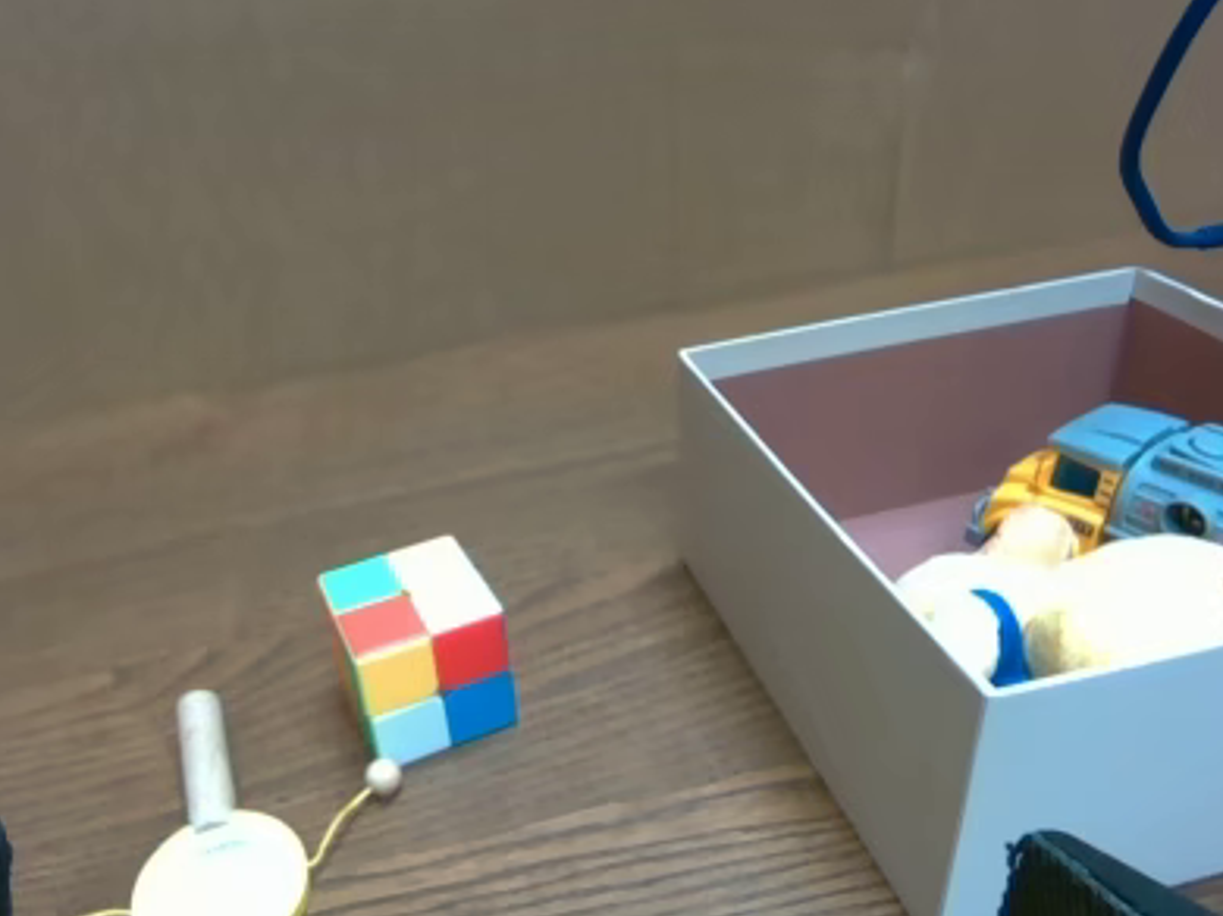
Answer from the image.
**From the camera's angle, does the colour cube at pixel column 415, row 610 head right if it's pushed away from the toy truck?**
no

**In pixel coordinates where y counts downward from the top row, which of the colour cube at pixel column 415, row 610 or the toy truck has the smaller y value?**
the toy truck

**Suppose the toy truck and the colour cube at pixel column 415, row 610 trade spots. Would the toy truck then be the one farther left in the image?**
yes

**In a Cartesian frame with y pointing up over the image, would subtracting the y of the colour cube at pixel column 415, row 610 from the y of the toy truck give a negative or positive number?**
positive

